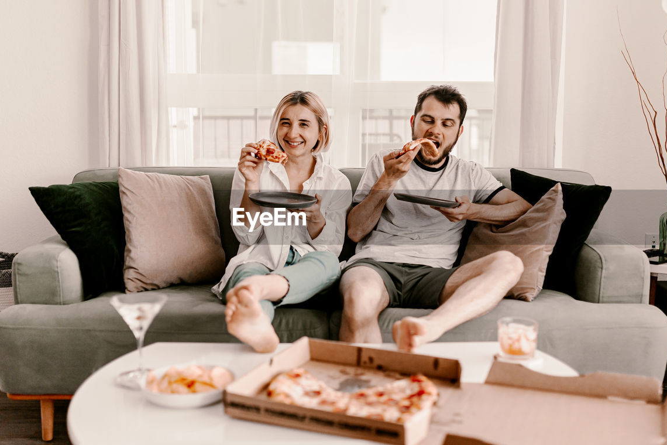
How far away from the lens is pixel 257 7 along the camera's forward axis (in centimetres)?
283

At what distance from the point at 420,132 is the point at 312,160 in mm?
449

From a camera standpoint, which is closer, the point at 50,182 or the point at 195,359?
the point at 195,359

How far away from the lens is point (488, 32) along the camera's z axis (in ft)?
9.50

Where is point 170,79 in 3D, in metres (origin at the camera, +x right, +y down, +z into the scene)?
(-0.83, -0.72, 2.85)

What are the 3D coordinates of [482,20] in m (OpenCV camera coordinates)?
(0.76, -1.04, 2.89)

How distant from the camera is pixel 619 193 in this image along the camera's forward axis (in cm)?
293

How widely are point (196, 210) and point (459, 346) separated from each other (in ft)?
4.13

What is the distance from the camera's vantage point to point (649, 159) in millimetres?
2902

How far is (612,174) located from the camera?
2.93m

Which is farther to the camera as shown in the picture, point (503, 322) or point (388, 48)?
point (388, 48)

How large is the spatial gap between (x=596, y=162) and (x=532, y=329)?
1970 millimetres

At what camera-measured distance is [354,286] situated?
180 cm

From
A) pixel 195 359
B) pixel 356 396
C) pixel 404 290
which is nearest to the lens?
pixel 356 396

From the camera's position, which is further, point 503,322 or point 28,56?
point 28,56

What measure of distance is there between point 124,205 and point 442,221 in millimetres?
1230

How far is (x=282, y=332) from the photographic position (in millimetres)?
1867

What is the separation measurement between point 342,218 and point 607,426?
1344 mm

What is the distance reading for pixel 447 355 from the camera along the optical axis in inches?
51.7

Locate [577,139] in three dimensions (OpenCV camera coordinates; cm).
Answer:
(126, -43, 292)

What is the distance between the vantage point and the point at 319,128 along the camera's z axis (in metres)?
2.24

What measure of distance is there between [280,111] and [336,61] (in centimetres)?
74

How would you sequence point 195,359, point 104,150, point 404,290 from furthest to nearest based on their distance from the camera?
1. point 104,150
2. point 404,290
3. point 195,359
